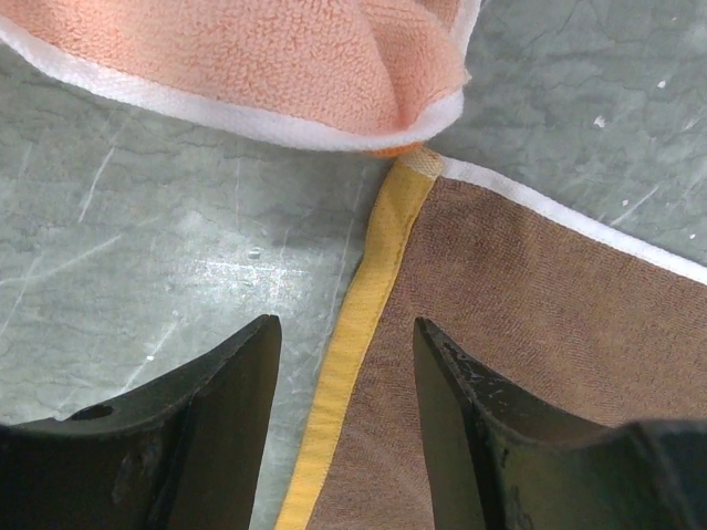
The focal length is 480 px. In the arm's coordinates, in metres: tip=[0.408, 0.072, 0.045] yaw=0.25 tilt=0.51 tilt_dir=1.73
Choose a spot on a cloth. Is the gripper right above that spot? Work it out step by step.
Cloth: pixel (315, 74)
Going straight down, the gripper lands at: (344, 276)
Error right in the image: about -0.006 m
Error up in the image: about 0.073 m
Image right, in the arm's axes = (cos(yaw), sin(yaw)) = (cos(0.25), sin(0.25)) = (0.969, 0.247)
Image up, in the arm's axes = (-sin(yaw), cos(yaw)) = (-0.247, 0.969)
Move = error right * image right + error up * image up = -0.006 * (0.969, 0.247) + 0.073 * (-0.247, 0.969) = (-0.024, 0.069) m
Goal = tip + move = (0.408, 0.072) + (-0.024, 0.069) = (0.384, 0.141) m
Length of the move = sqrt((-0.024)^2 + 0.069^2) = 0.073 m
Lined up (within 0.02 m)? 0.073 >= 0.02, so no
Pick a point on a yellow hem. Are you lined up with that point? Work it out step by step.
Yellow hem: pixel (406, 187)
Going straight down, the gripper lands at: (344, 276)
Error right in the image: about 0.022 m
Error up in the image: about 0.036 m
Image right, in the arm's axes = (cos(yaw), sin(yaw)) = (cos(0.25), sin(0.25)) = (0.969, 0.247)
Image up, in the arm's axes = (-sin(yaw), cos(yaw)) = (-0.247, 0.969)
Move = error right * image right + error up * image up = 0.022 * (0.969, 0.247) + 0.036 * (-0.247, 0.969) = (0.012, 0.040) m
Goal = tip + move = (0.408, 0.072) + (0.012, 0.040) = (0.420, 0.112) m
Length of the move = sqrt(0.012^2 + 0.040^2) = 0.042 m
Lined up (within 0.02 m)? 0.042 >= 0.02, so no
